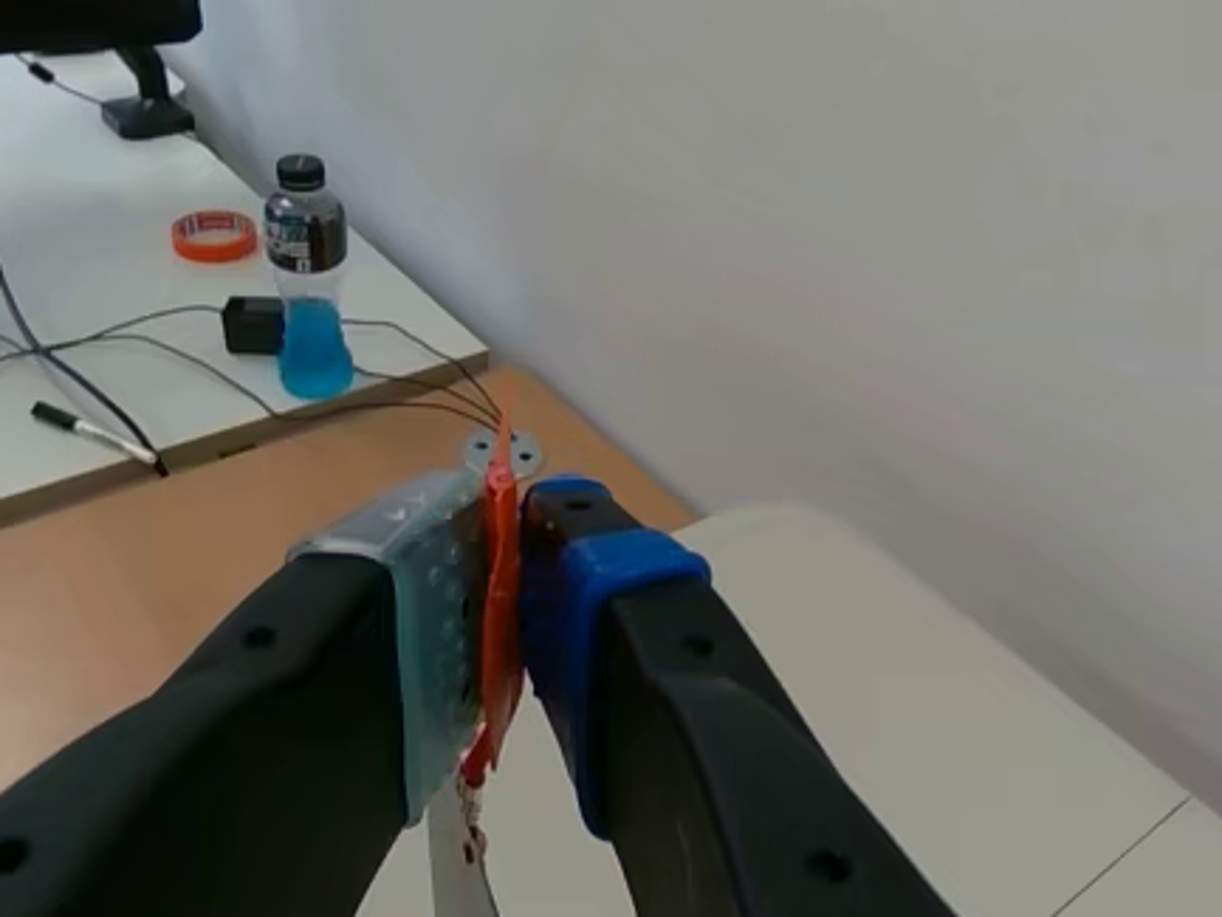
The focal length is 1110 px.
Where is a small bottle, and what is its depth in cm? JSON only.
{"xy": [303, 215], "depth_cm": 94.4}
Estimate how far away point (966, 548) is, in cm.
75.0
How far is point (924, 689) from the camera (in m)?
0.558
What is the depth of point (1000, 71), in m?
0.614
